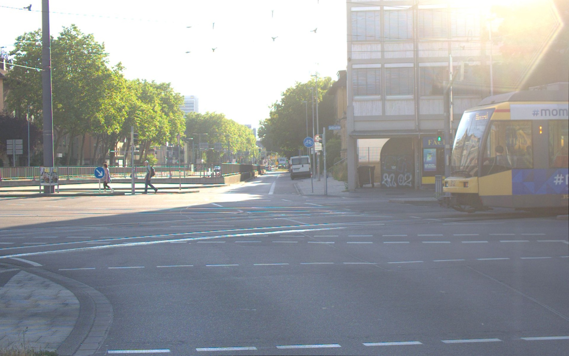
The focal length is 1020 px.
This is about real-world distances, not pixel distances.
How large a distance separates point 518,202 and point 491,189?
0.77 m

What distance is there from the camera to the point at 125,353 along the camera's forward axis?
8.16 meters

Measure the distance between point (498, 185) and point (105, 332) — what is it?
18228 mm

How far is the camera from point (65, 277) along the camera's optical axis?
13.7m

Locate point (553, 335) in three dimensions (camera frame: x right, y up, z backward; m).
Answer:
(2.43, -1.44, -9.11)

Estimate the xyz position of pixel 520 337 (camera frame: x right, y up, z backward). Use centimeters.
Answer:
(207, -141, -884)

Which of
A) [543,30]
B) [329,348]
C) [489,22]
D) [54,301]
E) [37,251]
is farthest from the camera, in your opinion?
[489,22]

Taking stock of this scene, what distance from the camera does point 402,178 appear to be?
58.4 metres

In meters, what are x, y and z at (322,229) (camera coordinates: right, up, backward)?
(0.89, -1.22, -22.49)

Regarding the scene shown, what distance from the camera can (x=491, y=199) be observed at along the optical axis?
25.9m

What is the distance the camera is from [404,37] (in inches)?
2163

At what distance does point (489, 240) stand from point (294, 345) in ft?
36.9

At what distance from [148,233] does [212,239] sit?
93.9 inches

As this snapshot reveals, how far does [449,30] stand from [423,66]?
2.34 m

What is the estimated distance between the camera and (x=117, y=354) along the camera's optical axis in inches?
316

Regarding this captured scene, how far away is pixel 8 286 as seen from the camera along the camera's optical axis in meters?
12.5

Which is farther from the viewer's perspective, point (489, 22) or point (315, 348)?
point (489, 22)

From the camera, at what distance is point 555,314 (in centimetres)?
1034

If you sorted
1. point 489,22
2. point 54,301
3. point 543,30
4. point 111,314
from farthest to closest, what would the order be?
point 489,22, point 543,30, point 54,301, point 111,314

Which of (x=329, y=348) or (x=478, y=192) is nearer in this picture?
(x=329, y=348)

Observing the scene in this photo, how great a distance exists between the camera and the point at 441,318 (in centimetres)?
998

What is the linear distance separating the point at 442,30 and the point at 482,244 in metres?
37.6

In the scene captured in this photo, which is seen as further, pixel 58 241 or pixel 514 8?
pixel 514 8
